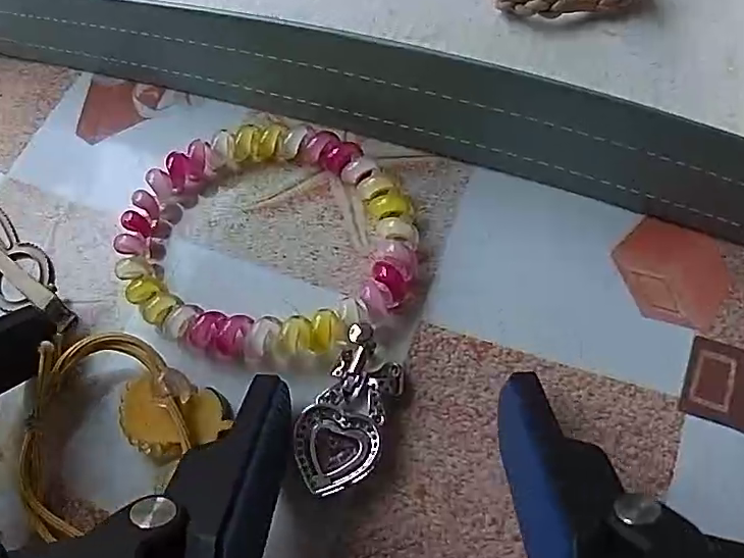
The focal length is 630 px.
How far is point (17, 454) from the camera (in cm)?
12.0
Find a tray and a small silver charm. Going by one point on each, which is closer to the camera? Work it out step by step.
Tray: at (387, 20), depth ≈ 18.1 cm
Small silver charm: at (336, 430), depth ≈ 12.1 cm
Comparison: 12.1 < 18.1
Closer to the camera: small silver charm
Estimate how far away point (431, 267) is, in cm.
14.4
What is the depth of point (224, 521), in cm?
7.7
